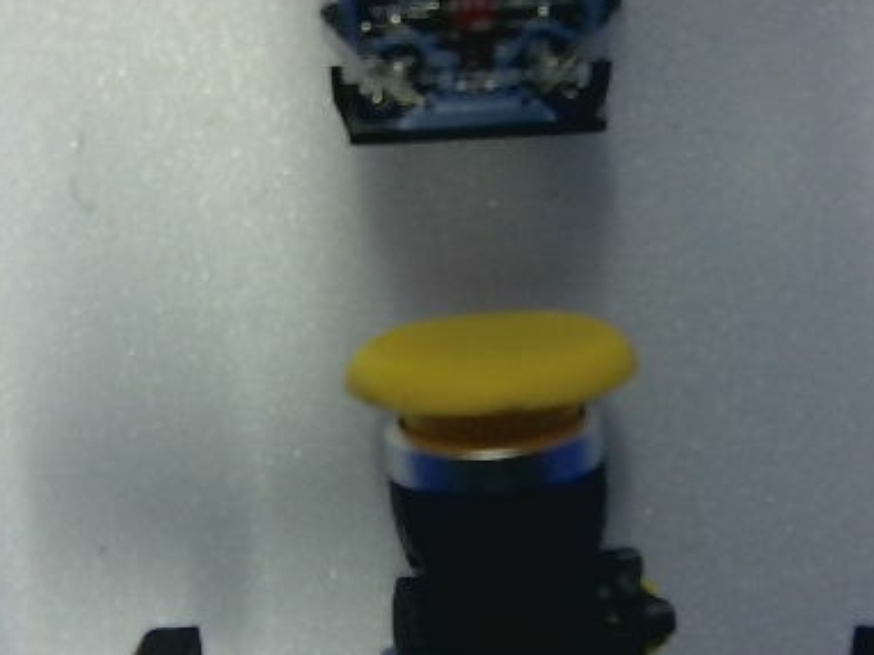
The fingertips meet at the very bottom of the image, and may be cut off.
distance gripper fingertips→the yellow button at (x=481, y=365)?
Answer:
5.1 cm.
